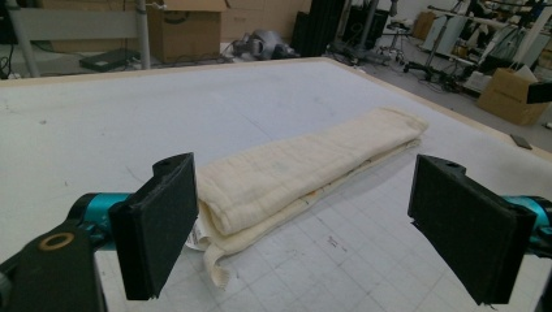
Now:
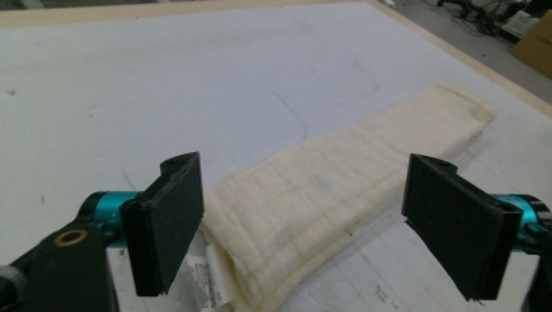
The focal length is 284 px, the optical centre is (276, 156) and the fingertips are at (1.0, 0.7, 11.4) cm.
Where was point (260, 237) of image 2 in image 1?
[230, 190]
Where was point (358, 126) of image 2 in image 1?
[313, 134]
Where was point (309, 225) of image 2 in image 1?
[270, 190]
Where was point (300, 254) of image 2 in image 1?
[263, 209]
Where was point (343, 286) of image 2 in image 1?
[301, 237]
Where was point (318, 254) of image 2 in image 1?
[279, 213]
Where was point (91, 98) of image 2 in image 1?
[103, 124]
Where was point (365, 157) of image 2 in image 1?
[317, 151]
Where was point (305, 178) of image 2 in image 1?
[268, 163]
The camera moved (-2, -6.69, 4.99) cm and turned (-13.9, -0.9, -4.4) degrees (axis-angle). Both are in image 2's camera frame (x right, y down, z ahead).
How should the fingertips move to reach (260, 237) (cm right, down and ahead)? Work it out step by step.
In image 1: (230, 190)
Lens distortion: small
With the camera's turn undone = (230, 190) rotated by (13.9, 0.9, 4.4) degrees = (235, 117)
Shift in y = 117 - 237 = -120 px
Pixels from centre = 117 - 156 = -39 px
Depth = (focal length * move down - pixels from centre * move ahead) / shift = (284 * (-6.69) - (-39) * 4.99) / (-120) = (-1899.96 - (-194.61)) / (-120) = -1705.35 / (-120) = 14.2 cm
Right of the camera = (x - centre x) * depth / focal length = (260 - 276) * 14.2 / 284 = -0.8 cm
Down from the camera = (y - centre y) * depth / focal length = (237 - 156) * 14.2 / 284 = 4.0 cm
Offset = (right, down, depth) - fingertips = (-0.8, 4.0, 14.2) - (1.0, 0.7, 11.4) = (-1.8, 3.3, 2.8) cm
If I closed now, would that point be between the fingertips? no
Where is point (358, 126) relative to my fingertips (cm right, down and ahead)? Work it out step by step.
In image 1: (313, 134)
Lens distortion: small
With the camera's turn undone = (313, 134) rotated by (13.9, 0.9, 4.4) degrees = (324, 65)
Shift in y = 65 - 126 = -61 px
Pixels from centre = 65 - 156 = -91 px
Depth = (focal length * move down - pixels from centre * move ahead) / shift = (284 * (-6.69) - (-91) * 4.99) / (-61) = (-1899.96 - (-454.09)) / (-61) = -1445.87 / (-61) = 23.7 cm
Right of the camera = (x - centre x) * depth / focal length = (358 - 276) * 23.7 / 284 = 6.8 cm
Down from the camera = (y - centre y) * depth / focal length = (126 - 156) * 23.7 / 284 = -2.5 cm
Offset = (right, down, depth) - fingertips = (6.8, -2.5, 23.7) - (1.0, 0.7, 11.4) = (5.8, -3.2, 12.3) cm
If I closed now, would that point be between the fingertips? no
